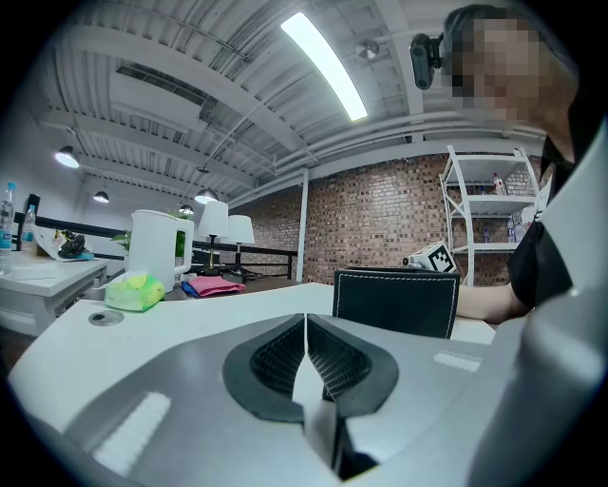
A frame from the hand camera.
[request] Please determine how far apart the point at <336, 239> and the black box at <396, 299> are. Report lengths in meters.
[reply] 2.04 meters
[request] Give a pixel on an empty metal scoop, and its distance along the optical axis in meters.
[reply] not found
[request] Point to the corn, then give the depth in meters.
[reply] no corn in view
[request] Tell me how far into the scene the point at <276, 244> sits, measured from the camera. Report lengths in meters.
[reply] 3.05 meters
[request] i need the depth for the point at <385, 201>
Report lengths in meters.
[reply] 1.77 meters
